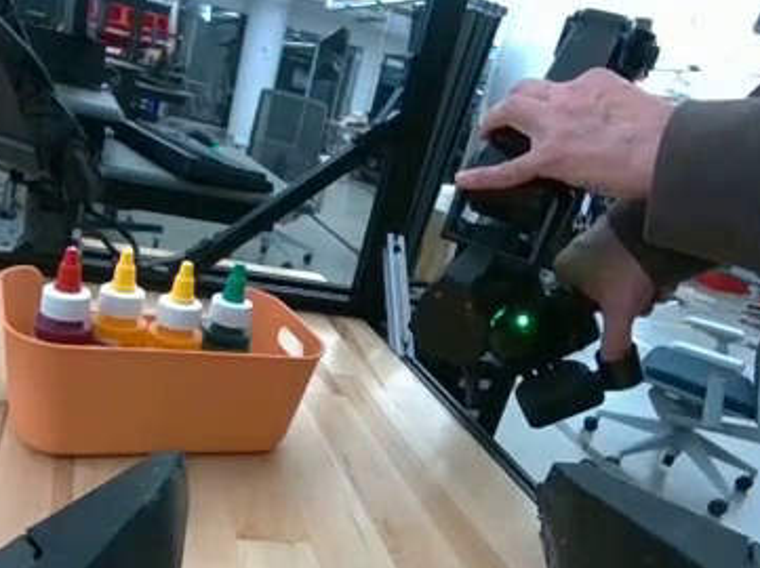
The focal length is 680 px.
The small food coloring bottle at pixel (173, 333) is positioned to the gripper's left.
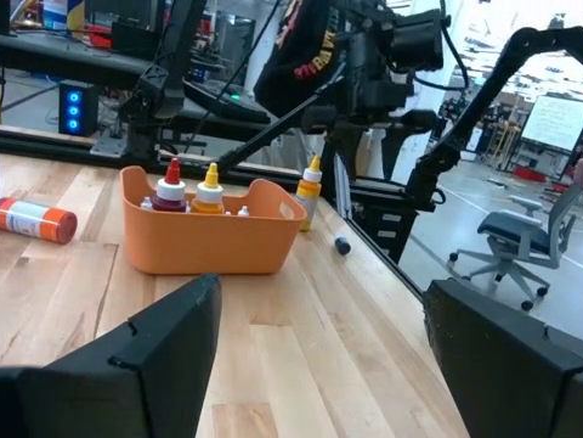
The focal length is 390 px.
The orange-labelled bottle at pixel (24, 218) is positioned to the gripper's left.
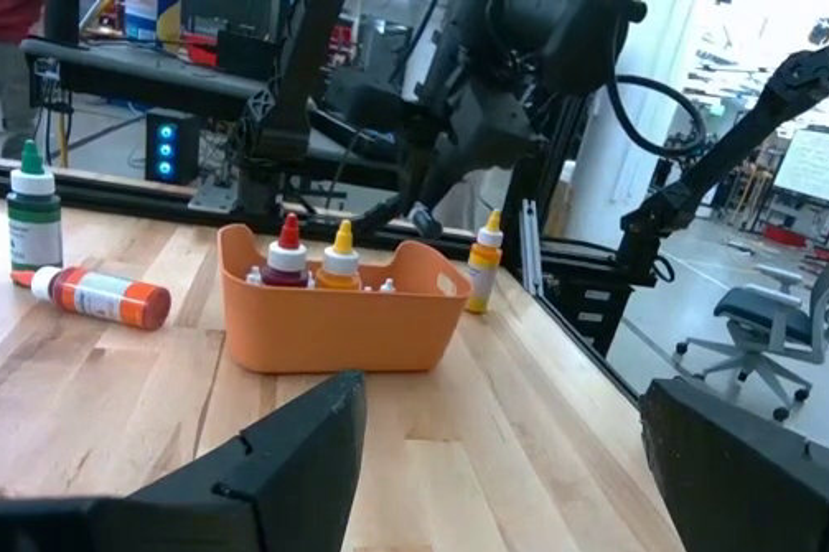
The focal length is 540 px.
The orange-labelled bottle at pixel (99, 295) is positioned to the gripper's left.
